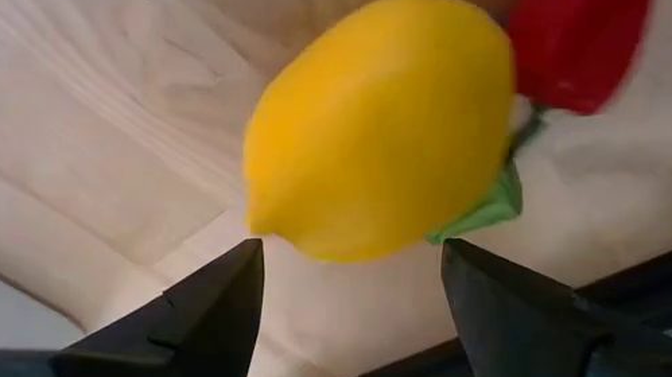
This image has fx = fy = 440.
Prompt: how far to the red pepper from the fingertips
Response: Approximately 7.2 centimetres.

Prompt: how far to the yellow lemon from the fingertips
Response: Approximately 3.7 centimetres.

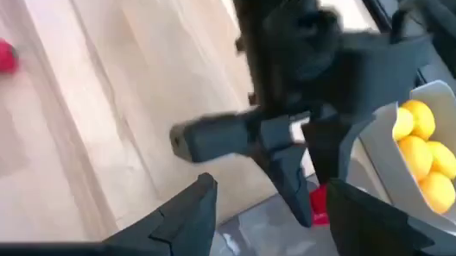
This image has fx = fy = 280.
Prompt: how far to the lemon at pixel (438, 190) from the fingertips
Response: Approximately 37.3 centimetres.

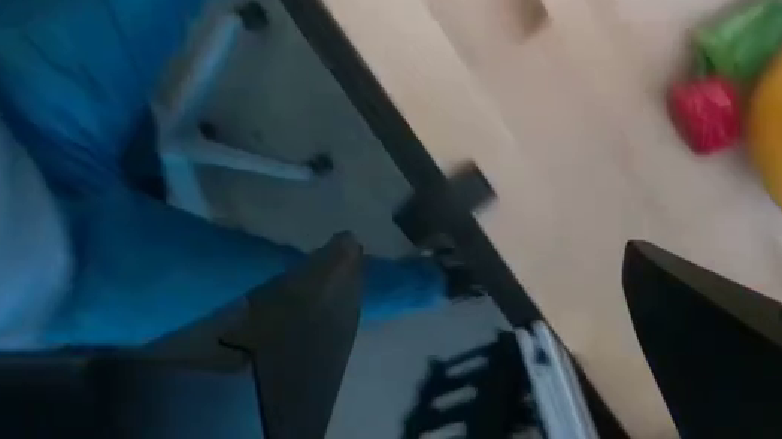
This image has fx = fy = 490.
Prompt: how far to the green pepper from the fingertips
Response: Approximately 15.1 centimetres.

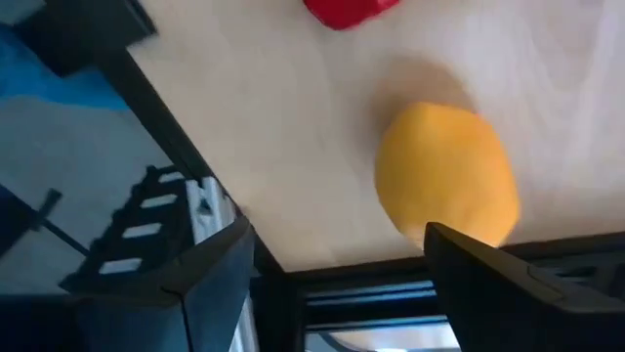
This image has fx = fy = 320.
Prompt: how far to the red pepper from the fingertips
Response: Approximately 7.2 centimetres.

